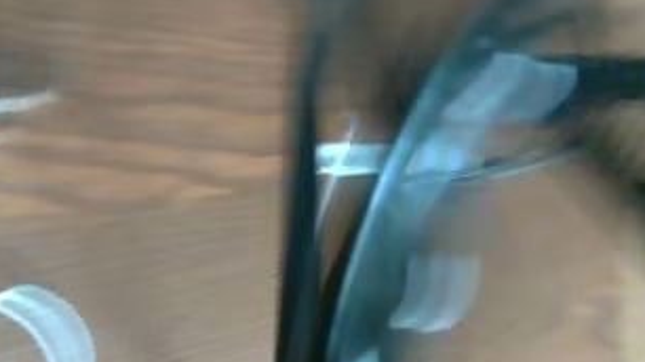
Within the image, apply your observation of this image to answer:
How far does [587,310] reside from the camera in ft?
2.66

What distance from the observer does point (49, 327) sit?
311 millimetres

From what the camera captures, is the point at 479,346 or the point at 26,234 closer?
the point at 26,234

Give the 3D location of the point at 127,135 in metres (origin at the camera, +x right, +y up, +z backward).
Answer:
(-0.101, 0.023, -0.349)

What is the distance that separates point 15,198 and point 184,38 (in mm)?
132

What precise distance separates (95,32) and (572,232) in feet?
1.99

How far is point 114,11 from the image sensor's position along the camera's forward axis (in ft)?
1.14

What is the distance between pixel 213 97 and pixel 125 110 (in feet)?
0.20

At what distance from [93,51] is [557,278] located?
0.58 m

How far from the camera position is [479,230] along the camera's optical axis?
0.62m

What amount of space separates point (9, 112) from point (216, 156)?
122 millimetres

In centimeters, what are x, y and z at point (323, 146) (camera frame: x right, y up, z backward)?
(0.0, 2.3, -46.5)

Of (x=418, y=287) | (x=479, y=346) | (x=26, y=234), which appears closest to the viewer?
(x=26, y=234)

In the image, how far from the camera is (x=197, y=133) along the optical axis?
0.39 meters

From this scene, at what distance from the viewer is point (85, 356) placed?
324mm

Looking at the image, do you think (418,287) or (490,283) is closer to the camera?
(418,287)

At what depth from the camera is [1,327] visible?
0.29 metres

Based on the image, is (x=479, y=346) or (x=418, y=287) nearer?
(x=418, y=287)

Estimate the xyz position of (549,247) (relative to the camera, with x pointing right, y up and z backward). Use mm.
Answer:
(240, -71, -737)

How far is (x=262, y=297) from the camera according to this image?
16.38 inches

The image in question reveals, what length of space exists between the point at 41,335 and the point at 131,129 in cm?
11.3

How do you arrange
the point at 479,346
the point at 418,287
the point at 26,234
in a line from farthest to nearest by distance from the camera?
the point at 479,346 > the point at 418,287 > the point at 26,234

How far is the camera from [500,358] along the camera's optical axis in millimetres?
647
